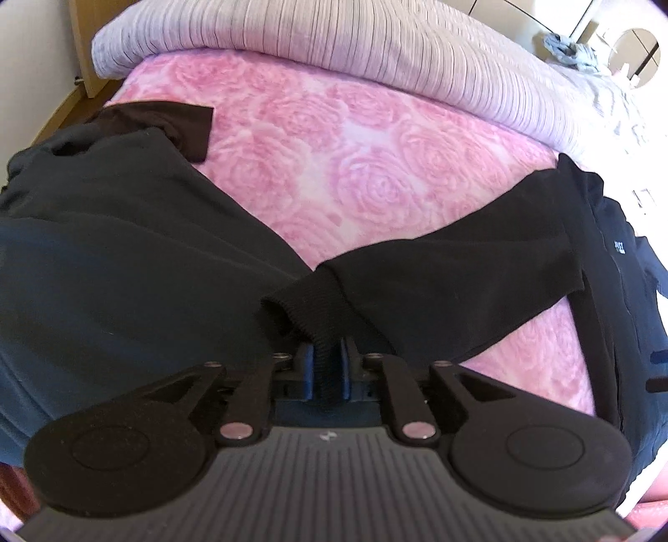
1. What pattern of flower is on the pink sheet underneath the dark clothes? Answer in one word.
Roses
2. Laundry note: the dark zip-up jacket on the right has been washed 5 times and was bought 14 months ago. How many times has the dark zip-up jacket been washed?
The dark zip-up jacket has been washed 5 times.
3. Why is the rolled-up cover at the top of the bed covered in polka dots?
The rolled-up cover has stripes, not polka dots.
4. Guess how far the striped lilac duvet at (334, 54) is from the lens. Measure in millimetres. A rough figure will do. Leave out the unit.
418
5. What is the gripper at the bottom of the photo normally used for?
Grasping and holding objects
